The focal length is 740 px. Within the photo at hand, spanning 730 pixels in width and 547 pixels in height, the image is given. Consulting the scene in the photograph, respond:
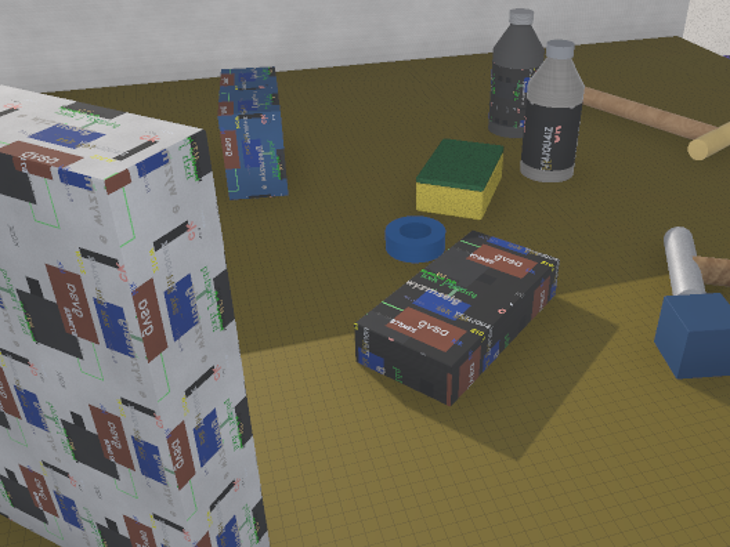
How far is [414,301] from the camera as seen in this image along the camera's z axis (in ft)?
1.925

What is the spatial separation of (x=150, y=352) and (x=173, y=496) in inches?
3.42

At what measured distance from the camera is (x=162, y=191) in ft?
0.949

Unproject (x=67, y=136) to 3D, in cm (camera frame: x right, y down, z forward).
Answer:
(-11.6, -5.4, 29.8)

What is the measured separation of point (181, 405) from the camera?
33.5 centimetres

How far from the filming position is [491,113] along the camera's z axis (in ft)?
3.155

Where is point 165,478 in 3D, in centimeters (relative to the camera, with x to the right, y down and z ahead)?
(-9.1, 9.5, 35.0)

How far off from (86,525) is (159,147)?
243 mm

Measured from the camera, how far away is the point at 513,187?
2.746 ft

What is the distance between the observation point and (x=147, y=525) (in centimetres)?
38.4

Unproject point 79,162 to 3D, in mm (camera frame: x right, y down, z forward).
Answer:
(-104, -41, 277)

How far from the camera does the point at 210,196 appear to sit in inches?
12.41

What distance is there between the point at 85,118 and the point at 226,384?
136 mm

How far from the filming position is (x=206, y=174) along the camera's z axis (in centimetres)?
30.9

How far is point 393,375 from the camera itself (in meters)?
0.565

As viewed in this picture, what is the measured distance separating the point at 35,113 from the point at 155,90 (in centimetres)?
86.1
